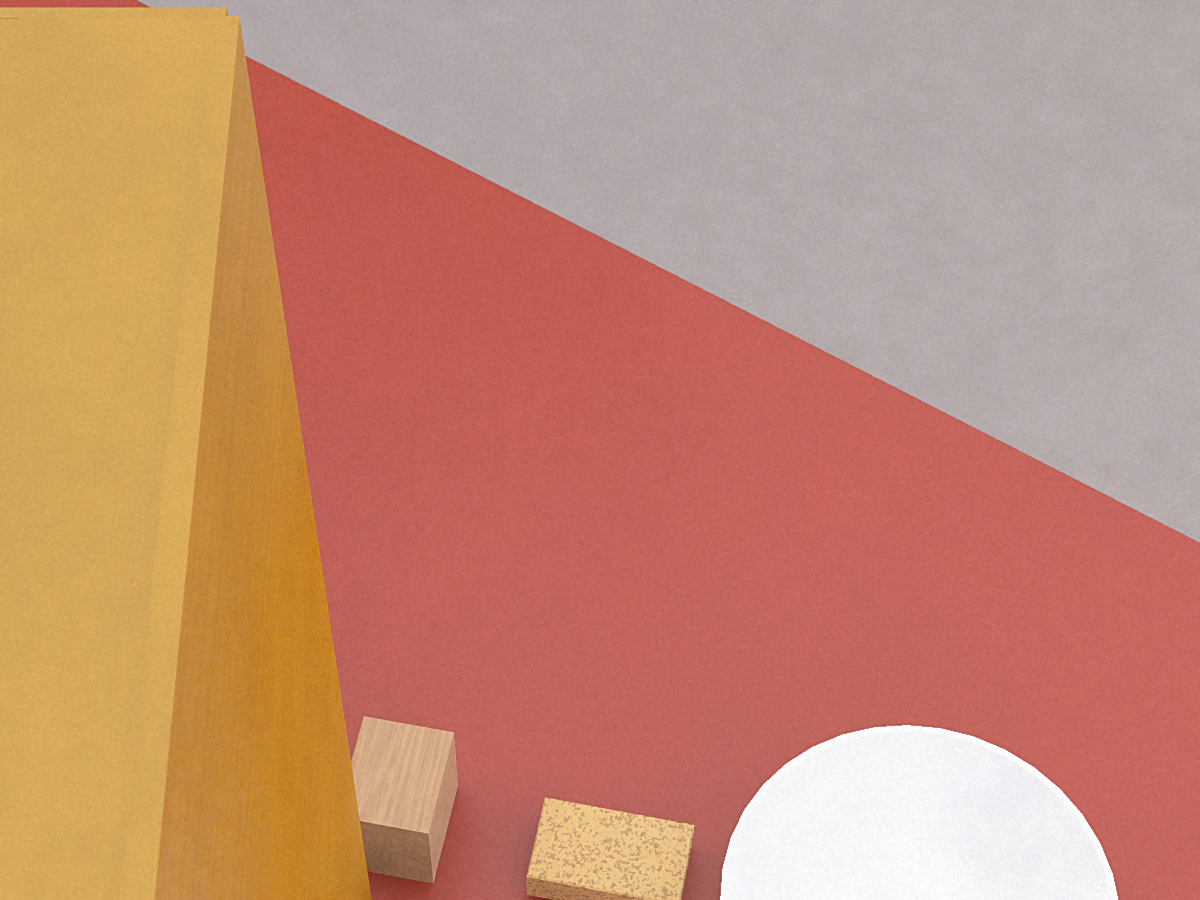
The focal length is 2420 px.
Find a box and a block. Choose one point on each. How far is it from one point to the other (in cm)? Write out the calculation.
Box: at (607, 855), depth ≈ 107.6 cm
Block: at (404, 796), depth ≈ 105.7 cm
Offset in the image plane ≈ 9.3 cm
Depth offset = 107.6 - 105.7 = 1.9 cm
Straight-line distance = sqrt(offset in the image plane^2 + depth offset^2) = sqrt(9.3^2 + 1.9^2) = 9.5 cm
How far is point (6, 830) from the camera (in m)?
0.489
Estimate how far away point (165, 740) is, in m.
0.501
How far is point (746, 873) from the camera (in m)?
1.054
